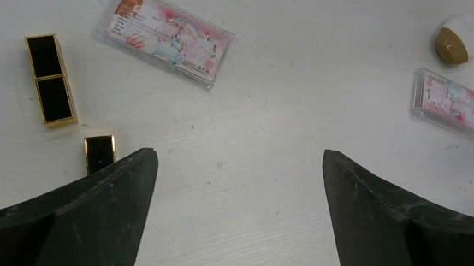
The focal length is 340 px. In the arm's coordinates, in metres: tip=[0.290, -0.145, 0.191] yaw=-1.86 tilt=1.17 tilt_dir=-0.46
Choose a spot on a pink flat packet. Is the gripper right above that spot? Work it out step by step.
Pink flat packet: pixel (163, 34)
Spot straight below the gripper: (177, 183)
Gap right in the image ≈ -0.024 m
Gap up in the image ≈ 0.136 m
Image right, in the arm's axes = (cos(yaw), sin(yaw)) = (cos(-1.86), sin(-1.86)) = (-0.285, -0.958)
Image up, in the arm's axes = (-sin(yaw), cos(yaw)) = (0.958, -0.285)
Move = gap right × image right + gap up × image up = -0.024 × (-0.285, -0.958) + 0.136 × (0.958, -0.285) = (0.137, -0.016) m
Target = tip + move = (0.290, -0.145) + (0.137, -0.016) = (0.427, -0.161) m
Distance to move = √(0.137² + (-0.016)²) = 0.138 m
Lined up (within 0.02 m)? 0.138 ≥ 0.02, so no
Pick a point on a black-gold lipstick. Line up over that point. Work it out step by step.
Black-gold lipstick: pixel (50, 79)
Spot straight below the gripper: (177, 183)
Gap right in the image ≈ -0.111 m
Gap up in the image ≈ 0.079 m
Image right, in the arm's axes = (cos(yaw), sin(yaw)) = (cos(-1.86), sin(-1.86)) = (-0.285, -0.958)
Image up, in the arm's axes = (-sin(yaw), cos(yaw)) = (0.958, -0.285)
Move = gap right × image right + gap up × image up = -0.111 × (-0.285, -0.958) + 0.079 × (0.958, -0.285) = (0.107, 0.084) m
Target = tip + move = (0.290, -0.145) + (0.107, 0.084) = (0.397, -0.061) m
Distance to move = √(0.107² + 0.084²) = 0.136 m
Already lined up (within 0.02 m)? 0.136 ≥ 0.02, so no
